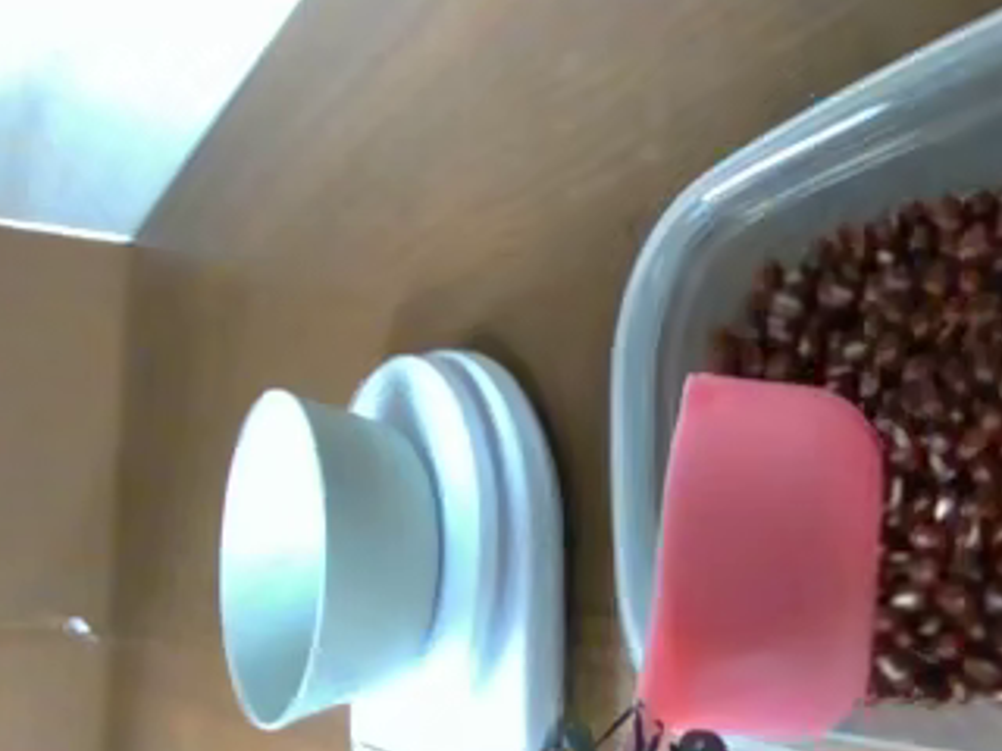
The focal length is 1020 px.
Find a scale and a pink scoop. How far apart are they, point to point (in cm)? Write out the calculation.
Scale: at (452, 724), depth ≈ 37.2 cm
Pink scoop: at (759, 661), depth ≈ 10.7 cm
Gap in the image plane ≈ 12.3 cm
Depth gap = 37.2 - 10.7 = 26.5 cm
Distance = √(gap in the image plane² + depth gap²) = √(12.3² + 26.5²) = 29.2 cm
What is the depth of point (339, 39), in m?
0.607
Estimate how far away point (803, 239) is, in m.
0.204
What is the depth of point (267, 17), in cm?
70.2
